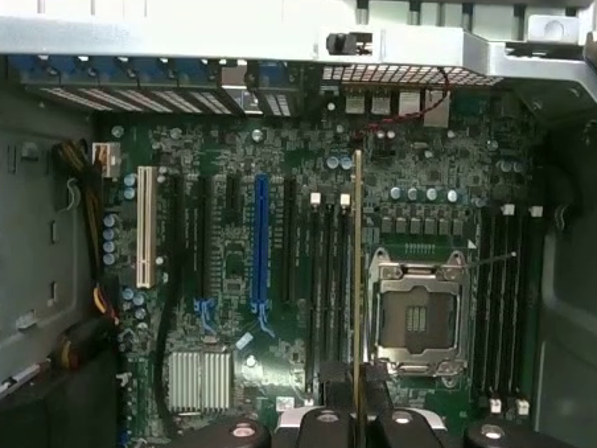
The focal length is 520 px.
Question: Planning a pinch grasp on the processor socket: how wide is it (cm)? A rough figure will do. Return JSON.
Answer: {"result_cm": 7}

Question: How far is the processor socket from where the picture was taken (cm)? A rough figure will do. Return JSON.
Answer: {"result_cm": 38}

